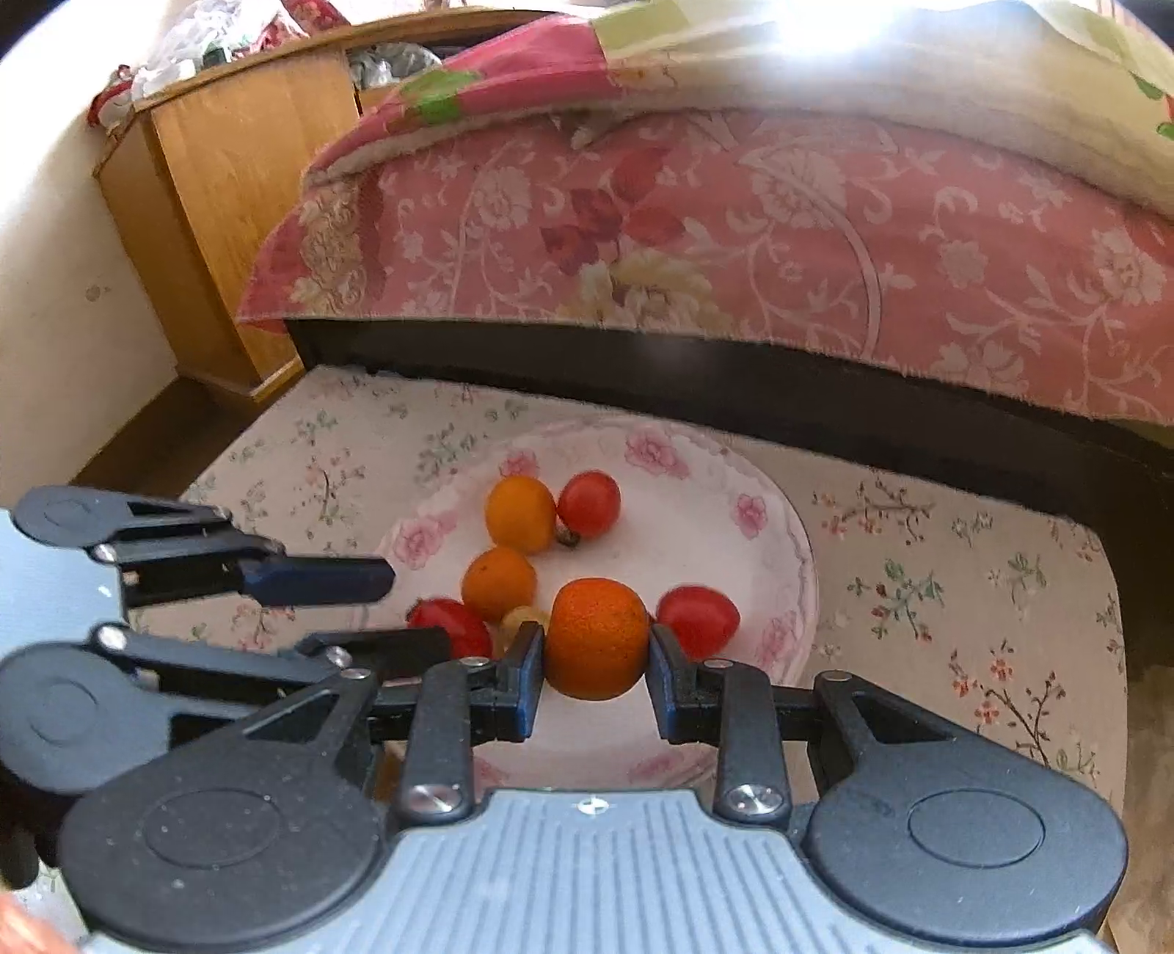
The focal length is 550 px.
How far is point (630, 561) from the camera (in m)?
0.235
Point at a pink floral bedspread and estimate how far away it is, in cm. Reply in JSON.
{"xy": [899, 246], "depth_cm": 19.1}
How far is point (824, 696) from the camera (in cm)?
8.4
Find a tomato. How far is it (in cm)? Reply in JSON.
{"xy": [703, 617], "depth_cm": 18.6}
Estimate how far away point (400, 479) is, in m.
0.311
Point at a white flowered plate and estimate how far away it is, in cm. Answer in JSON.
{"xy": [703, 514], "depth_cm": 23.6}
